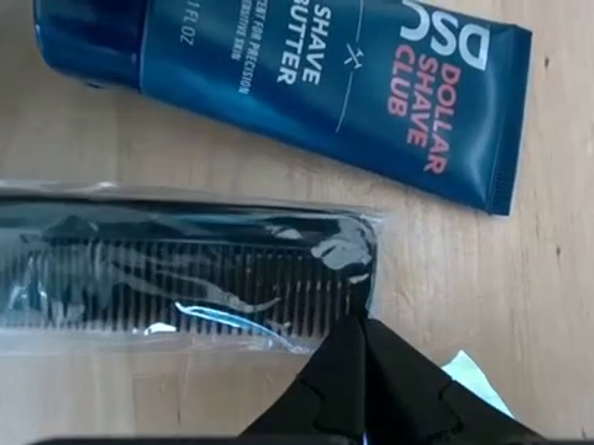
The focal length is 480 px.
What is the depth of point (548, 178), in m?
0.113
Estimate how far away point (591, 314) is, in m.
0.112
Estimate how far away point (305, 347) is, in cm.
10.7
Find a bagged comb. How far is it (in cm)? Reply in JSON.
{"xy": [183, 263], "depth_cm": 10.8}
